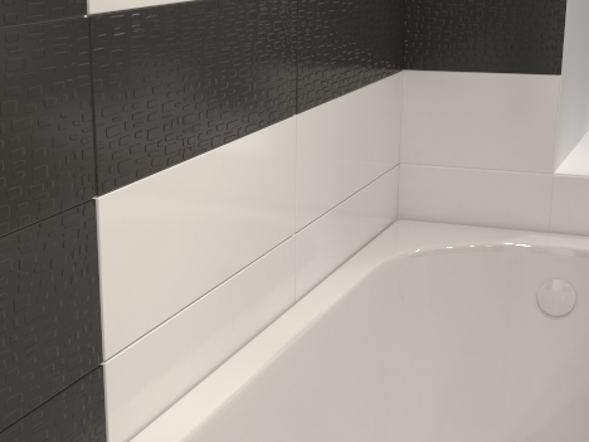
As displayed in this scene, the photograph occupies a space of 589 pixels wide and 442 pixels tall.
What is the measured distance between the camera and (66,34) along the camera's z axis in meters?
1.62

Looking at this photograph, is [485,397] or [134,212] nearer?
[134,212]

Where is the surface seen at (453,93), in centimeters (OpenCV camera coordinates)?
(46, -37, 334)

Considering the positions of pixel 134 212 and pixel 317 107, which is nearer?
pixel 134 212

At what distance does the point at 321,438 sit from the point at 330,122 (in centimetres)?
78

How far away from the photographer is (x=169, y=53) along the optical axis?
194 centimetres

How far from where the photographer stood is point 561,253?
3.18 meters

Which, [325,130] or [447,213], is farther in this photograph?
[447,213]

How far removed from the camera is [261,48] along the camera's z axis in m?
2.33

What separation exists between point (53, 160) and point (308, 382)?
1.06 m

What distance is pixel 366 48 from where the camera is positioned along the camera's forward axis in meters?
3.02

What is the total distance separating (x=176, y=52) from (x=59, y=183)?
43 centimetres

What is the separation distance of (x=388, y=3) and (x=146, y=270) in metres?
1.50

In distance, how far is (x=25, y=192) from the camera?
1558 mm

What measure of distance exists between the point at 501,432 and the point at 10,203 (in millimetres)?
2106

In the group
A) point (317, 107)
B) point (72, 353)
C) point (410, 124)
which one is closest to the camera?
point (72, 353)

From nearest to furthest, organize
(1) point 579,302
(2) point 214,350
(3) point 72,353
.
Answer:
(3) point 72,353 < (2) point 214,350 < (1) point 579,302

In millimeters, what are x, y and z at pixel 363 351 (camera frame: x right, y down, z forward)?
(174, 336, 2868)

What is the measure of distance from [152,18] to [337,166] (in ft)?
3.56

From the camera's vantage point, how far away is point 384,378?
3.03 m

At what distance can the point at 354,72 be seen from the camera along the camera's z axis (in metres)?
2.93

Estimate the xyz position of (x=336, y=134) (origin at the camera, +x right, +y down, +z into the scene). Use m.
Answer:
(0.10, -0.22, 2.85)

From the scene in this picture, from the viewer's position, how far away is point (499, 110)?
3.30 m
